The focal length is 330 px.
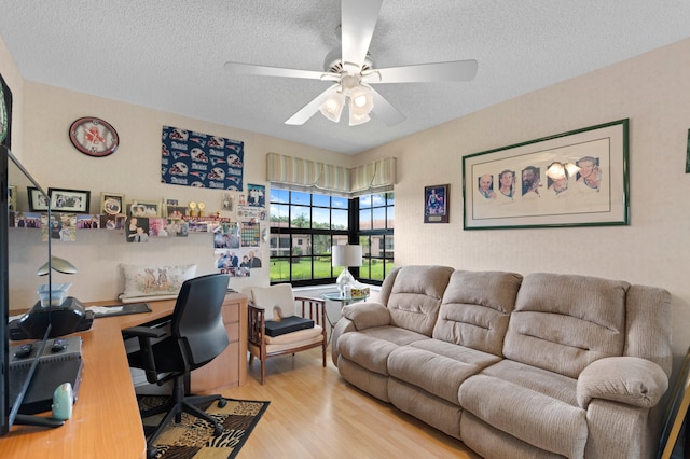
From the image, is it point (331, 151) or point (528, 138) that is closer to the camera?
point (528, 138)

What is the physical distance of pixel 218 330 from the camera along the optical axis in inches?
90.6

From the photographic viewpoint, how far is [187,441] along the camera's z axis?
2064 mm

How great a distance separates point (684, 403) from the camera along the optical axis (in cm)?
158

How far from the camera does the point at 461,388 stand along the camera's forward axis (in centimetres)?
195

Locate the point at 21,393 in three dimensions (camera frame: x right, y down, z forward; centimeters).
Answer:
(-92, 47, 92)

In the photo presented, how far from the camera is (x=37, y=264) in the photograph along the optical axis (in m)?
1.49

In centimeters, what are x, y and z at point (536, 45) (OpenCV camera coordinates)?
(121, -116, 206)

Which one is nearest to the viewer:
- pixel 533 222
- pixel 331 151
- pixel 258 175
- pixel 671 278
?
pixel 671 278

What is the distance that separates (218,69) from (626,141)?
114 inches

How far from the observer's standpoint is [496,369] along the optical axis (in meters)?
2.14

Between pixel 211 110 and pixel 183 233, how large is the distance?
3.89ft

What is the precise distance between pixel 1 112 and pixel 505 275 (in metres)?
3.60

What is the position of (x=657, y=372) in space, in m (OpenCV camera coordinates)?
(1.58, 0.72, 1.64)

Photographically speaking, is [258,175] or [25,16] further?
[258,175]

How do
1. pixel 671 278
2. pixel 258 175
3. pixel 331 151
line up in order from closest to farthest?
pixel 671 278, pixel 258 175, pixel 331 151

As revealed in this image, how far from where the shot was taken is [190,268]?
3.10 m

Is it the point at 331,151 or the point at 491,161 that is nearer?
the point at 491,161

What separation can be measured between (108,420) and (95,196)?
97.6 inches

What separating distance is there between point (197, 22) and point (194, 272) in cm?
214

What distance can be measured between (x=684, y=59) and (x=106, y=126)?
4231mm

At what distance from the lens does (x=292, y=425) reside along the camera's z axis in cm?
224

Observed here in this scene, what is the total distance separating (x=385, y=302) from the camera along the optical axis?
3371mm
